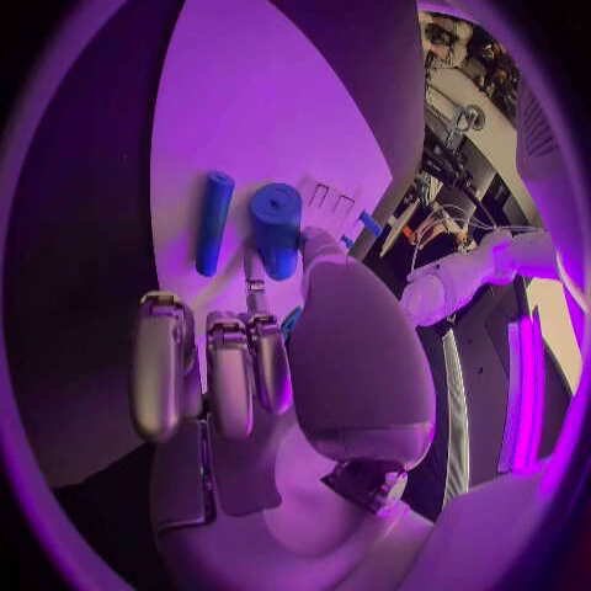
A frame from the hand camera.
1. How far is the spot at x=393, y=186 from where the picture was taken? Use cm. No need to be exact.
Roughly 33 centimeters.
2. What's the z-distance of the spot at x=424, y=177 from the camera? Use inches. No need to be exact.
33 inches from the camera.
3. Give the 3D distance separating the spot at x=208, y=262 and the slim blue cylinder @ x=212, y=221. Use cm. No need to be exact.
It's about 2 centimeters.
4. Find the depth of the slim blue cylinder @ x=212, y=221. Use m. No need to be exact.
About 0.08 meters.
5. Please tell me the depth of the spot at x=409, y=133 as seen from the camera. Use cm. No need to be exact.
I'd say 21 centimeters.
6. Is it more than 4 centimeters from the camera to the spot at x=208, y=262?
yes
